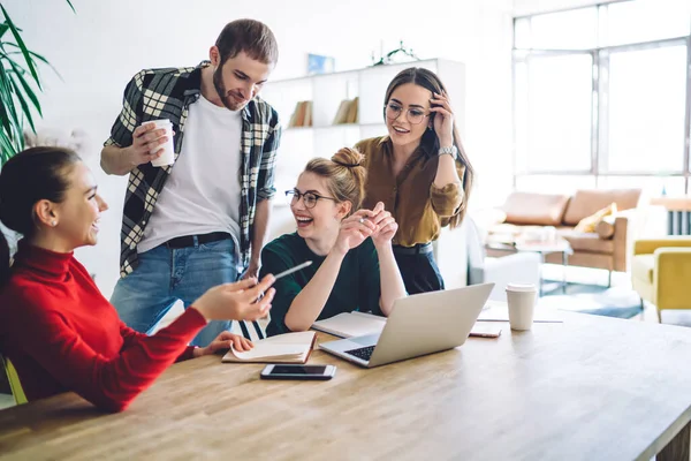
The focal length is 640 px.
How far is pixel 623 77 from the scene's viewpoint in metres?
7.60

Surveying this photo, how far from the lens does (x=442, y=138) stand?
2172 millimetres

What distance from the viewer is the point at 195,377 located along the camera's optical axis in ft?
4.37

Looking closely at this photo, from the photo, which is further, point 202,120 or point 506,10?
point 506,10

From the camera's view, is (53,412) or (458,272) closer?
(53,412)

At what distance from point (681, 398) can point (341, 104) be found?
3954 millimetres

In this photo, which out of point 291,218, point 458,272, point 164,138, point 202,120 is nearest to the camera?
point 164,138

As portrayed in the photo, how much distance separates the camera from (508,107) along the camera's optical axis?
8398mm

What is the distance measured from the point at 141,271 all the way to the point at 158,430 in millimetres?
1098

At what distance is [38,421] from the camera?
111 cm

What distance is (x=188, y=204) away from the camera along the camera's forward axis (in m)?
2.10

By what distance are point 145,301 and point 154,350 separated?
1009 mm

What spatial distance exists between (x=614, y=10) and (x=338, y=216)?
6.96 meters

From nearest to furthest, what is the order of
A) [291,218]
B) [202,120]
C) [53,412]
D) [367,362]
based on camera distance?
[53,412], [367,362], [202,120], [291,218]

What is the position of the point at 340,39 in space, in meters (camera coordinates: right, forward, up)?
(-0.05, 5.72, 1.70)

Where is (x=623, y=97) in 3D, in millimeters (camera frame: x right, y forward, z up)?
(3307, 7605, 1581)

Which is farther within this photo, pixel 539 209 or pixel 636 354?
pixel 539 209

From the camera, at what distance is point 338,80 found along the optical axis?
4980 millimetres

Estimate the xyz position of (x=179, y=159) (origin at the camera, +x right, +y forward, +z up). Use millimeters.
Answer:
(-543, 2086, 231)

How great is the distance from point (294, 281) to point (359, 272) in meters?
0.23

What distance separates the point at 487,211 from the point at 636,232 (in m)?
1.62

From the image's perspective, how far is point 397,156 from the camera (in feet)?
7.45

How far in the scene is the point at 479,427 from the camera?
107 cm
